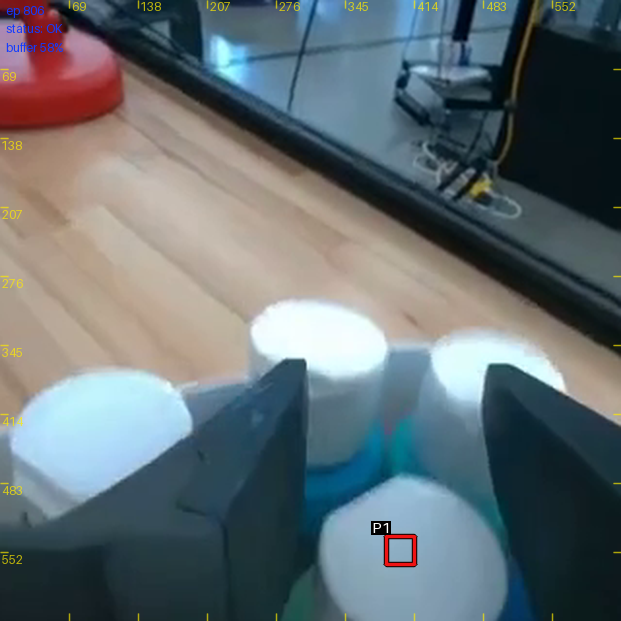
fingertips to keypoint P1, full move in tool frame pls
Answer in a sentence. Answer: My fingers reach keypoint P1 once I move 0.1in to the left, 0.1in down and 1.0in back.
